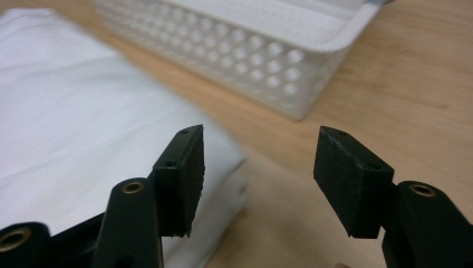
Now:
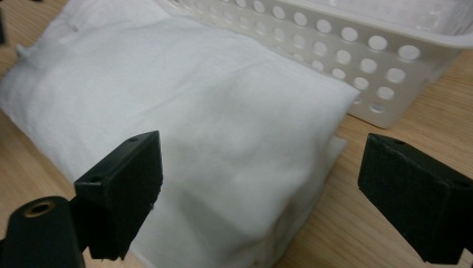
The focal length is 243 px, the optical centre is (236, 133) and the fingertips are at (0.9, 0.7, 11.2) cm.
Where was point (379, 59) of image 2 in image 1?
[280, 61]
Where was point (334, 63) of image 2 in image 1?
[252, 64]
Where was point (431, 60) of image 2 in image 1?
[311, 61]
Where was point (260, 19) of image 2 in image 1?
[195, 27]
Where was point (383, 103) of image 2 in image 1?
[293, 96]
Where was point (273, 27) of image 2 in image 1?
[205, 34]
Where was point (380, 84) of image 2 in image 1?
[287, 81]
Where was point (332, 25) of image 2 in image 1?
[245, 34]
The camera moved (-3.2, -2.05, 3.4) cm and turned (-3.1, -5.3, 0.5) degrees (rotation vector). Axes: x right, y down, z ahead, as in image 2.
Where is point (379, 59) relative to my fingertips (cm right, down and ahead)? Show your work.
Same point in image 1: (280, 61)
Lens distortion: small
With the camera's turn undone = (280, 61) rotated by (3.1, 5.3, -0.5) degrees = (304, 44)
Parallax in x = 304 - 379 = -75 px
Pixels from centre = 304 - 236 = 68 px
Depth = (focal length * move right - pixels from centre * move ahead) / parallax = (243 * (-3.2) - 68 * 3.4) / (-75) = (-777.6 - 231.2) / (-75) = -1008.8 / (-75) = 13.5 cm
Right of the camera ≈ 8.1 cm
Down from the camera ≈ -4.1 cm
Offset = (right, down, depth) - fingertips = (8.1, -4.1, 13.5) - (0.9, 0.7, 11.2) = (7.2, -4.8, 2.3) cm
Is that point where the fingertips would close? no
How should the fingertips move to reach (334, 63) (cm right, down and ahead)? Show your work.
Same point in image 1: (252, 64)
Lens distortion: small
With the camera's turn undone = (252, 64) rotated by (3.1, 5.3, -0.5) degrees = (275, 48)
Parallax in x = 275 - 334 = -59 px
Pixels from centre = 275 - 236 = 39 px
Depth = (focal length * move right - pixels from centre * move ahead) / parallax = (243 * (-3.2) - 39 * 3.4) / (-59) = (-777.6 - 132.6) / (-59) = -910.2 / (-59) = 15.4 cm
Right of the camera = (x - centre x) * depth / focal length = (334 - 236) * 15.4 / 243 = 6.2 cm
Down from the camera = (y - centre y) * depth / focal length = (63 - 133) * 15.4 / 243 = -4.4 cm
Offset = (right, down, depth) - fingertips = (6.2, -4.4, 15.4) - (0.9, 0.7, 11.2) = (5.3, -5.1, 4.2) cm
Is that point where the fingertips would close? no
